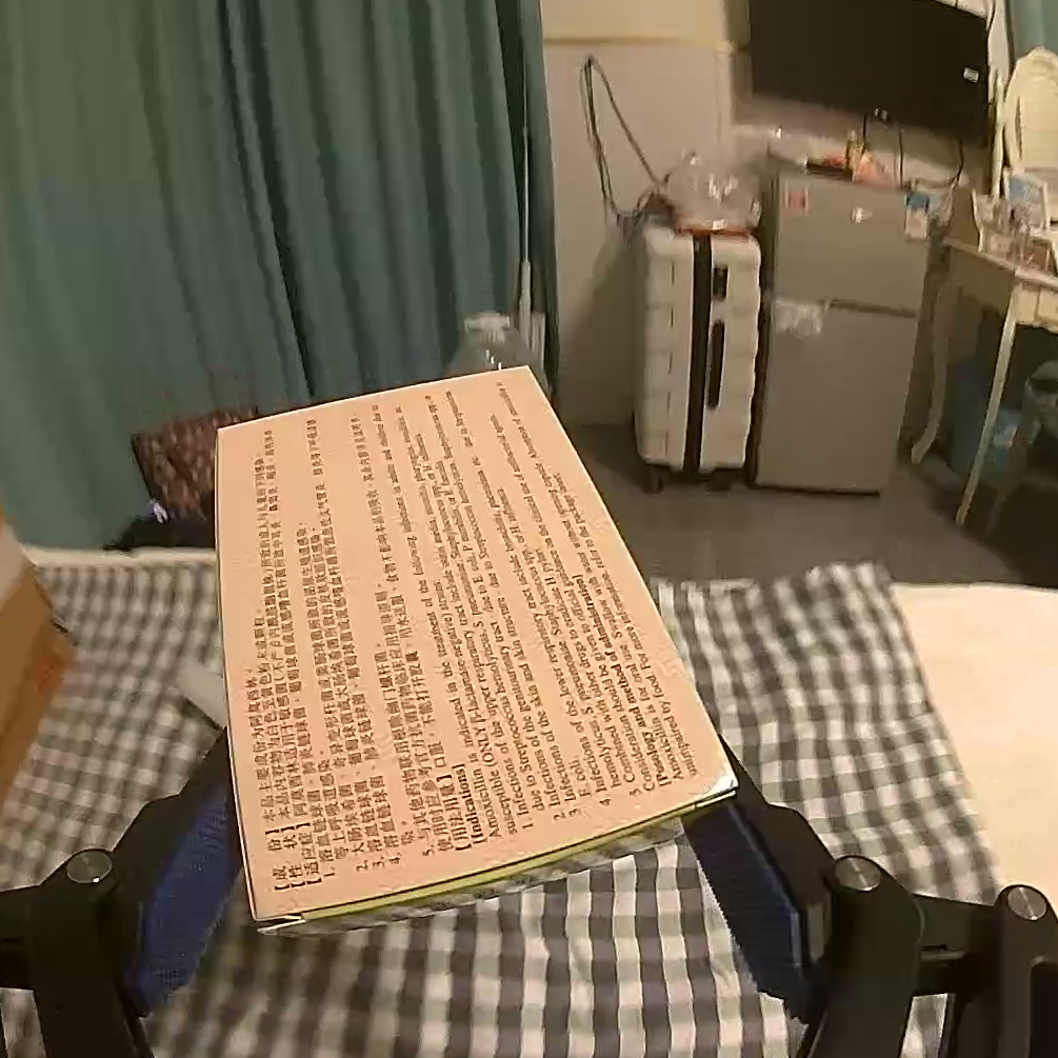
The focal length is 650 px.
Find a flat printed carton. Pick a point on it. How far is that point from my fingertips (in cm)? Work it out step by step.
Where the fingertips would meet: pixel (481, 743), depth ≈ 12.9 cm
Flat printed carton: pixel (435, 638), depth ≈ 9.5 cm
Ahead = object depth - fingertip depth = 9.5 - 12.9 = -3.4 cm
Right of the fingertips ≈ -0.7 cm
Down from the fingertips ≈ -2.6 cm
Total distance = √(ahead² + right² + down²) = √((-3.4)² + (-0.7)² + (-2.6)²) = 4.3 cm
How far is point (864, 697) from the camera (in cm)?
27.7
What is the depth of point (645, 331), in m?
1.324
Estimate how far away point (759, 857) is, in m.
0.074
